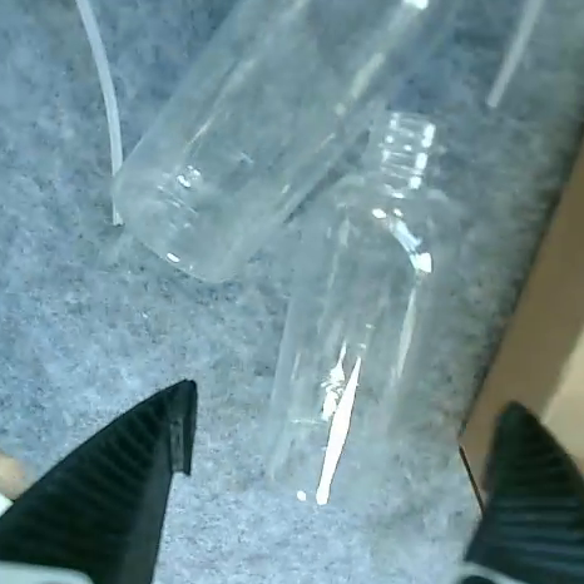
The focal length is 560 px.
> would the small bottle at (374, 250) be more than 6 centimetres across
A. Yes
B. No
B.
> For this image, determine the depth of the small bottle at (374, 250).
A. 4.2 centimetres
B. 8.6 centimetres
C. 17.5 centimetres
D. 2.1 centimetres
C.
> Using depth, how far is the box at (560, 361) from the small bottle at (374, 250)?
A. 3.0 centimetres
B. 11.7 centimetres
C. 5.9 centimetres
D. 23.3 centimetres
C.
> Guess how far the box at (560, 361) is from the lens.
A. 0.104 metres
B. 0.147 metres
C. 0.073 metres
B.
